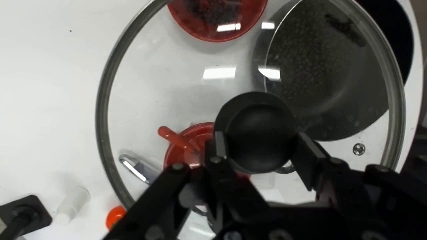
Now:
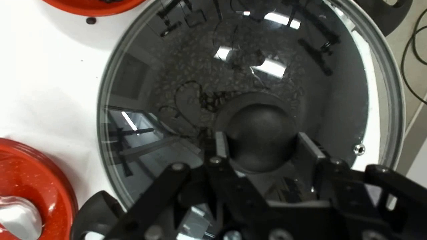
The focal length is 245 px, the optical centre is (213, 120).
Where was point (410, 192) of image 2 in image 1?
on the gripper
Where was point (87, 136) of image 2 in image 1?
hidden
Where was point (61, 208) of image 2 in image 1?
hidden
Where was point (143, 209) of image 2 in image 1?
on the gripper
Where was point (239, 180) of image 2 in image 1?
on the gripper
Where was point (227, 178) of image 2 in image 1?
on the gripper
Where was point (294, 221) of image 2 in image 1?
on the gripper
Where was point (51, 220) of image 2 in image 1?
hidden
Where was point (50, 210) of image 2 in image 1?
hidden
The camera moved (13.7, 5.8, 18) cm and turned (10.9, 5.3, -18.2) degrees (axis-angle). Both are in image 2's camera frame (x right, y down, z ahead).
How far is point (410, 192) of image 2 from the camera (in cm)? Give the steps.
Same point in image 1: it moves with the camera, so can't triangulate
Depth by eye ≈ 10.2 cm
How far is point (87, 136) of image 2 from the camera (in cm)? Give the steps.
Same point in image 1: hidden, so can't triangulate
Depth by eye ≈ 30.0 cm
